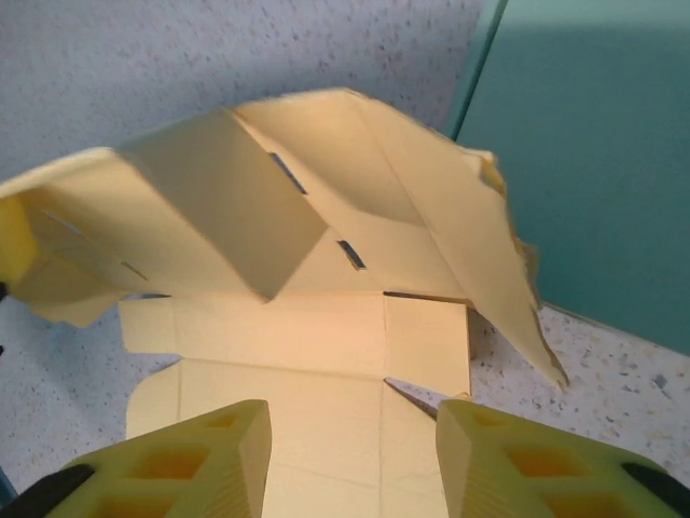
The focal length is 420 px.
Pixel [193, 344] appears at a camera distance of twenty-five centimetres.
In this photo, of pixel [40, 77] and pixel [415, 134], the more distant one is pixel [40, 77].
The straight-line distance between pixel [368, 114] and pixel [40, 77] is forty-seven centimetres.
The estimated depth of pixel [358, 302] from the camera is nineteen centimetres.
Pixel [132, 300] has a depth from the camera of twenty-seven centimetres.
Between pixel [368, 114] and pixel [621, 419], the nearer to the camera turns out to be pixel [368, 114].
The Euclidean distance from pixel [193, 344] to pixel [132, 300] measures six centimetres.
